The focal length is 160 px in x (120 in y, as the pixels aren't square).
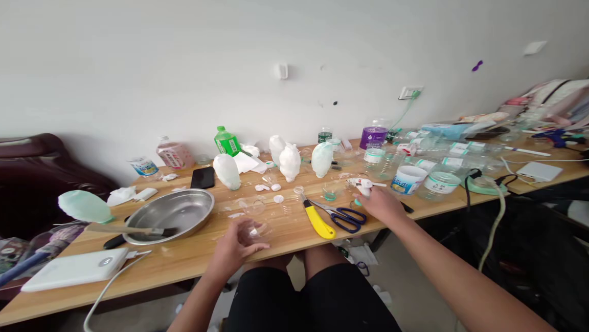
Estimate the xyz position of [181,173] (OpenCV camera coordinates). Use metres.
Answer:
(-0.477, 0.041, 0.668)

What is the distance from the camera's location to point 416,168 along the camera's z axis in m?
0.44

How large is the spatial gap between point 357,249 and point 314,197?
80.4 cm

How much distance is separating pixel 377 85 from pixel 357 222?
2.599 ft

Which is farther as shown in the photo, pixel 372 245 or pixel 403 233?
pixel 372 245

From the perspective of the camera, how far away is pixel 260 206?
0.47m

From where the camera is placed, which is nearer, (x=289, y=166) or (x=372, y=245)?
(x=289, y=166)

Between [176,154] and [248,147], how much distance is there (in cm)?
28.0

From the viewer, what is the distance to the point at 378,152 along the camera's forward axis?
0.58m

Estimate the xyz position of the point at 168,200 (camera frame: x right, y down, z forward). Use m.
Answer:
(-0.360, 0.130, 0.456)

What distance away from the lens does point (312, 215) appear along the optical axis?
43.6 cm

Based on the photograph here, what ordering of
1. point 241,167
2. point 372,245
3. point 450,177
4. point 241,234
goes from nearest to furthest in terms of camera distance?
point 241,234, point 450,177, point 241,167, point 372,245

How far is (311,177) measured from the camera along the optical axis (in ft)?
1.99

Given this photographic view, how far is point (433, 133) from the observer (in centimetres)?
83.8

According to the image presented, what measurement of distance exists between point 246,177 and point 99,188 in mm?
646

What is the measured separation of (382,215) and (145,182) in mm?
809

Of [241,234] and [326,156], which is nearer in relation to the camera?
[241,234]

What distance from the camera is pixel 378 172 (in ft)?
1.92

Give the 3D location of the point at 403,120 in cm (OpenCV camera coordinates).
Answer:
(58.8, -32.7, 88.6)

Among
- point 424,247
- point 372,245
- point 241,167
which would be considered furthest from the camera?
point 372,245

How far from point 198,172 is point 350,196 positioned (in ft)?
2.30

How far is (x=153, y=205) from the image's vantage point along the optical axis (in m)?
0.43

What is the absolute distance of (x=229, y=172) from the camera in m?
0.49
